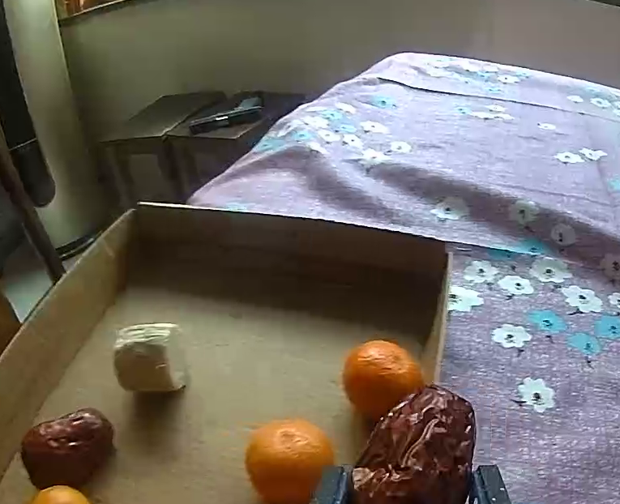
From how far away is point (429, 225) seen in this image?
348 millimetres

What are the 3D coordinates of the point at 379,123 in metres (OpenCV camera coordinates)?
(0.068, -0.135, 0.505)

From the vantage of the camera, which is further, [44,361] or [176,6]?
[176,6]

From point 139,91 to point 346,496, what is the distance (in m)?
1.871

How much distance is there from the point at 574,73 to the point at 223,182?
111.3 centimetres

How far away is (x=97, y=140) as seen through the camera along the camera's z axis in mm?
1905

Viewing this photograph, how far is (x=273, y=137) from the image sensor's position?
0.476 m

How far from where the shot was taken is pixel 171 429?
220mm

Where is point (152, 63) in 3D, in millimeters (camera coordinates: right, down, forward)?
(-579, -684, 1641)

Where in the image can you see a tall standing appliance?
(16,32)

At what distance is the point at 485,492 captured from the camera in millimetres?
94

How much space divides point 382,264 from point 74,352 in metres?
0.187

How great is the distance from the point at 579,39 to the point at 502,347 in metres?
1.178

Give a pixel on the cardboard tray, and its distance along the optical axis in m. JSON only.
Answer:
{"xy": [284, 226], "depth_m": 0.290}

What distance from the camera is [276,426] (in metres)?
0.186

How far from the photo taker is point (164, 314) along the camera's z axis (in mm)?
285

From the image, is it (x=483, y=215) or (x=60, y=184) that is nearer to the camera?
(x=483, y=215)

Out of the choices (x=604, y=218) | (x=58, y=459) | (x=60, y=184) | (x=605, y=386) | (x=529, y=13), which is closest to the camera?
(x=58, y=459)

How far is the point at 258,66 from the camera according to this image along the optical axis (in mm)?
1514

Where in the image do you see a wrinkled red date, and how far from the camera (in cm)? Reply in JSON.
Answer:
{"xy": [413, 469], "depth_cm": 9.9}
